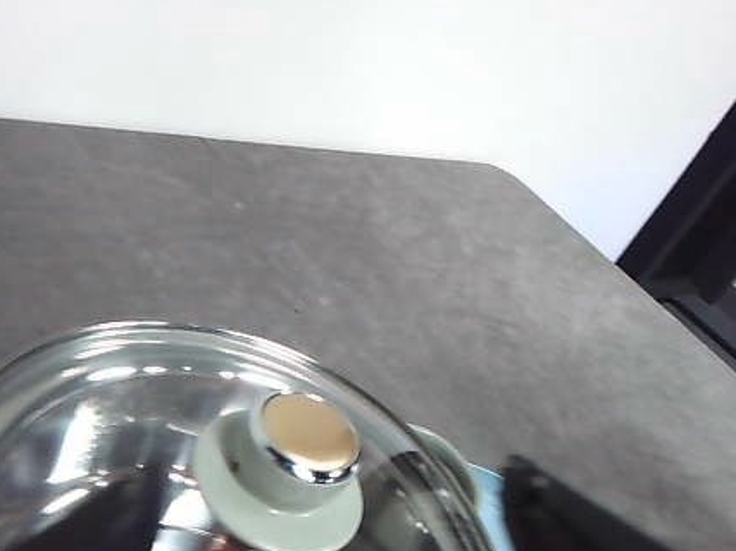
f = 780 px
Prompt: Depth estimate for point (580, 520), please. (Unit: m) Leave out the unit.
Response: 0.104

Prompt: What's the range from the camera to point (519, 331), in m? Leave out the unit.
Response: 0.844

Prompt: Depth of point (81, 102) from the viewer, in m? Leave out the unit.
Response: 0.774

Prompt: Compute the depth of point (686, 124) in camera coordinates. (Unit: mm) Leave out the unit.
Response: 1512

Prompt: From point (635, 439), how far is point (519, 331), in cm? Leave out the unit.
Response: 15.9

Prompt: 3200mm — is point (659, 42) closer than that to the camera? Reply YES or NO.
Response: YES

